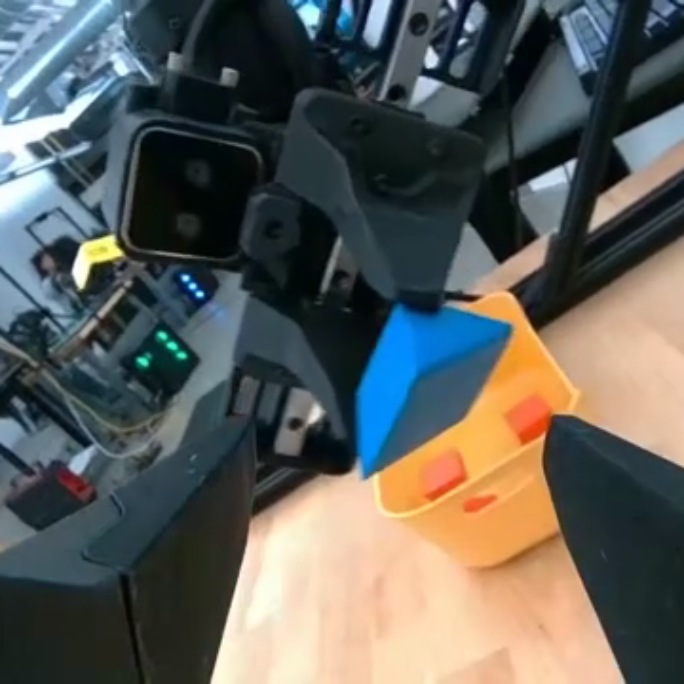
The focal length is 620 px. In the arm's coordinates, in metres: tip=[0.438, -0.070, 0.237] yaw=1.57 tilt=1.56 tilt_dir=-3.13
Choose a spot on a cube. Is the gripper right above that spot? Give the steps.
Cube: pixel (424, 382)
Spot straight below the gripper: below the picture
Offset right in the picture ~ 0.009 m
Offset up in the picture ~ 0.016 m
Picture right, in the arm's axes = (cos(yaw), sin(yaw)) = (cos(1.57), sin(1.57)) = (0.001, 1.000)
Picture up, in the arm's axes = (-sin(yaw), cos(yaw)) = (-1.000, 0.001)
Move = offset right * picture right + offset up * picture up = 0.009 * (0.001, 1.000) + 0.016 * (-1.000, 0.001) = (-0.016, 0.009) m
New position = tip + move = (0.438, -0.070) + (-0.016, 0.009) = (0.422, -0.061) m
Length of the move = sqrt((-0.016)**2 + 0.009**2) = 0.018 m
Lined up (within 0.02 m)? 0.018 < 0.02, so yes
